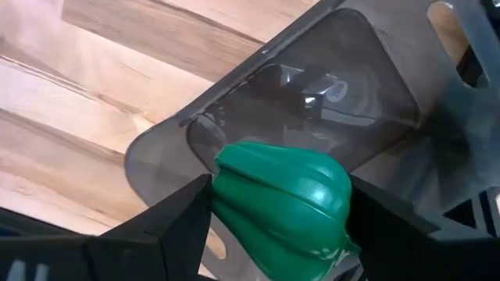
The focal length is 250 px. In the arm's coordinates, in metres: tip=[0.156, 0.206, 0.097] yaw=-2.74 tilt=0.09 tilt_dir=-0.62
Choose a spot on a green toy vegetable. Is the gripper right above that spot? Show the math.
Green toy vegetable: at (282, 198)
Where the gripper would land: (279, 184)
Error right in the image ≈ 0.000 m
Error up in the image ≈ 0.008 m, ignoring height (the point only appears below the landing spot because of the viewpoint)
Image right, in the arm's axes = (cos(yaw), sin(yaw)) = (cos(-2.74), sin(-2.74)) = (-0.920, -0.391)
Image up, in the arm's axes = (-sin(yaw), cos(yaw)) = (0.391, -0.920)
Move = error right * image right + error up * image up = 0.000 * (-0.920, -0.391) + 0.008 * (0.391, -0.920) = (0.003, -0.007) m
Goal = tip + move = (0.156, 0.206) + (0.003, -0.007) = (0.159, 0.199) m
Distance to move = sqrt(0.003^2 + (-0.007)^2) = 0.008 m
Lined up (within 0.02 m)? 0.008 < 0.02, so yes
